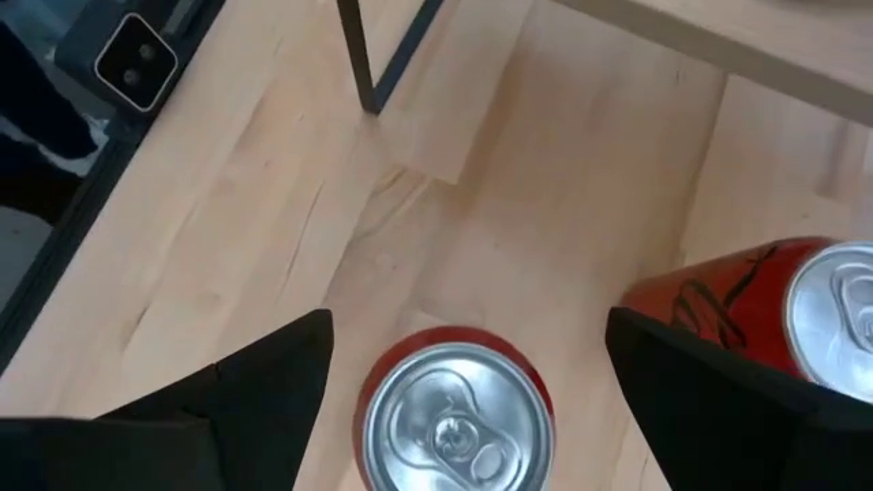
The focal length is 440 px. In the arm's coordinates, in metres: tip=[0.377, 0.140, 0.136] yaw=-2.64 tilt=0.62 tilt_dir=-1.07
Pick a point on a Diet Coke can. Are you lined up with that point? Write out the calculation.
Diet Coke can: pixel (774, 300)
Going straight down, the gripper lands at: (466, 329)
Gap right in the image ~ 0.097 m
Gap up in the image ~ 0.008 m
Image right, in the arm's axes = (cos(yaw), sin(yaw)) = (cos(-2.64), sin(-2.64)) = (-0.877, -0.481)
Image up, in the arm's axes = (-sin(yaw), cos(yaw)) = (0.481, -0.877)
Move = gap right * image right + gap up * image up = 0.097 * (-0.877, -0.481) + 0.008 * (0.481, -0.877) = (-0.081, -0.054) m
New position = tip + move = (0.377, 0.140) + (-0.081, -0.054) = (0.296, 0.086) m
Distance to move = sqrt((-0.081)**2 + (-0.054)**2) = 0.097 m
Lined up (within 0.02 m)? 0.097 >= 0.02, so no
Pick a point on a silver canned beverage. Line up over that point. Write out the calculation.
Silver canned beverage: pixel (453, 430)
Going straight down, the gripper lands at: (466, 329)
Gap right in the image ~ -0.004 m
Gap up in the image ~ -0.028 m
Image right, in the arm's axes = (cos(yaw), sin(yaw)) = (cos(-2.64), sin(-2.64)) = (-0.877, -0.481)
Image up, in the arm's axes = (-sin(yaw), cos(yaw)) = (0.481, -0.877)
Move = gap right * image right + gap up * image up = -0.004 * (-0.877, -0.481) + (-0.028) * (0.481, -0.877) = (-0.010, 0.026) m
New position = tip + move = (0.377, 0.140) + (-0.010, 0.026) = (0.367, 0.166) m
Distance to move = sqrt((-0.010)**2 + 0.026**2) = 0.028 m
Already lined up (within 0.02 m)? 0.028 >= 0.02, so no
